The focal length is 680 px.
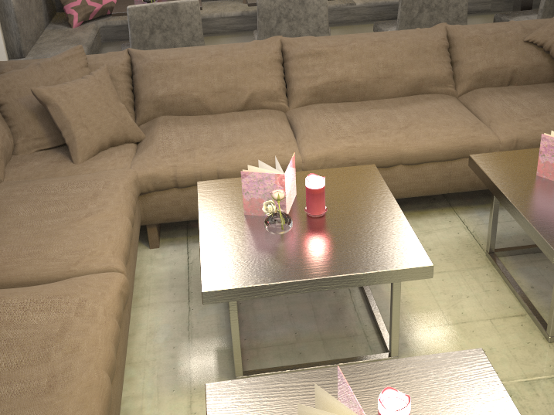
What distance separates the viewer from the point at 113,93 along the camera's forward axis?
282cm

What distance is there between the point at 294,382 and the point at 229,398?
0.15m

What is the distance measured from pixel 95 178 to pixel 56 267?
21.4 inches

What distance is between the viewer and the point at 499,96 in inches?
120

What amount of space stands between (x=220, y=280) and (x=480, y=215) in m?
1.47

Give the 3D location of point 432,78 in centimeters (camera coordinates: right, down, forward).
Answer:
(71, -59, 309)

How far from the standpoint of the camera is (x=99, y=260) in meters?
2.10

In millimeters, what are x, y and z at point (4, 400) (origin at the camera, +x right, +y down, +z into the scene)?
(-622, 438, 1605)

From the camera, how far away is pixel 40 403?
158 cm

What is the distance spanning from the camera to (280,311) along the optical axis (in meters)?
2.46

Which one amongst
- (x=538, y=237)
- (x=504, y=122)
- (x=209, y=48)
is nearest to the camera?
(x=538, y=237)

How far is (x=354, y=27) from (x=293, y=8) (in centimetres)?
124

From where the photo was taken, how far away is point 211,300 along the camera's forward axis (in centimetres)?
191

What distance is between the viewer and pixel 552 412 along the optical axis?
2.01 metres

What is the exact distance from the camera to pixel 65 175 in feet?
8.61

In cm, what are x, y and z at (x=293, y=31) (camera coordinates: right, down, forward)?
(9, -95, 364)

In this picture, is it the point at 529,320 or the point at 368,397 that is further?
the point at 529,320

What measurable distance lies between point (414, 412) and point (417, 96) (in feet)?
6.30

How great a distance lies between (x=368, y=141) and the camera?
2.73 m

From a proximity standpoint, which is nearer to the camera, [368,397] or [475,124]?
[368,397]

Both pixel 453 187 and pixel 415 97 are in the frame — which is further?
pixel 415 97

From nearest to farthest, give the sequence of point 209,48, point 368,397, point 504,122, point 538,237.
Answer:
point 368,397
point 538,237
point 504,122
point 209,48

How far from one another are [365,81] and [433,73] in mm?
326
